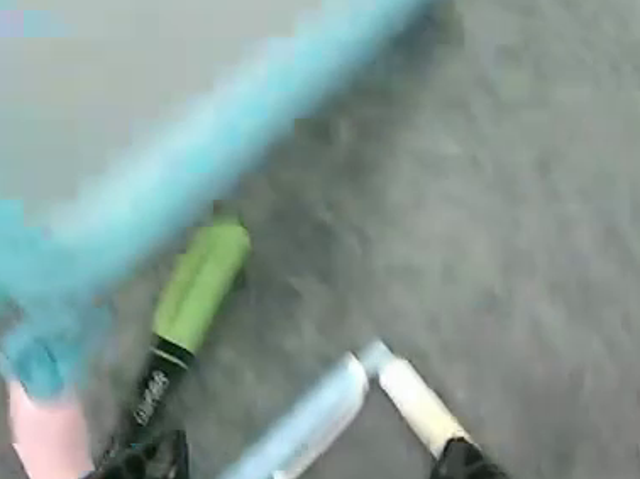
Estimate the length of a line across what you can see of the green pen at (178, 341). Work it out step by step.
Physical span ~ 1.4 cm
Opposite edges: (152, 328), (196, 350)
Span in pixels = sqrt((196 - 152)**2 + (350 - 328)**2) = 49 px
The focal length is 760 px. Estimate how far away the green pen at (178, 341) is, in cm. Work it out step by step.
Depth = focal length * physical span / span in pixels = 760 * 1.4 / 49 = 21.7 cm
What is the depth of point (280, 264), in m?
0.238
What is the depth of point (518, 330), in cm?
25.1
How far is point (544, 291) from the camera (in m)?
0.254
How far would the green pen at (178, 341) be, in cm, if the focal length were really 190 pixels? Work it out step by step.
Depth = focal length * physical span / span in pixels = 190 * 1.4 / 49 = 5.4 cm
